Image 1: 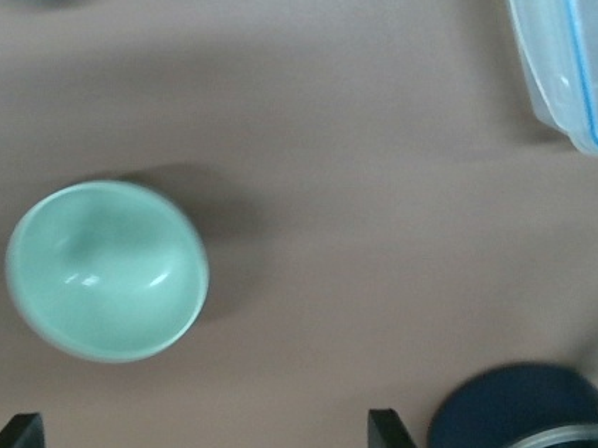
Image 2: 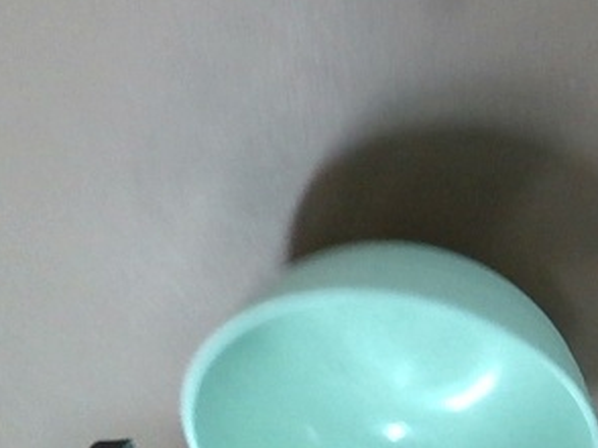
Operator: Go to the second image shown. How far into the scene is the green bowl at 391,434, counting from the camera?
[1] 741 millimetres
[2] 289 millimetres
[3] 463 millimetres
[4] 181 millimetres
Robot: 2
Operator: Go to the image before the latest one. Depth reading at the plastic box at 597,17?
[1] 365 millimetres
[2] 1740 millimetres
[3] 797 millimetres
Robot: 1
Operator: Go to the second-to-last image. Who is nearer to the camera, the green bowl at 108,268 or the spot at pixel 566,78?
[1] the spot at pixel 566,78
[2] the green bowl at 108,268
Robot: 1
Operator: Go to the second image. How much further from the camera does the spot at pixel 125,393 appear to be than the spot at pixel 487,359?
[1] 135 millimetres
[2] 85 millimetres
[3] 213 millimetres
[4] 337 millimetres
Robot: 2
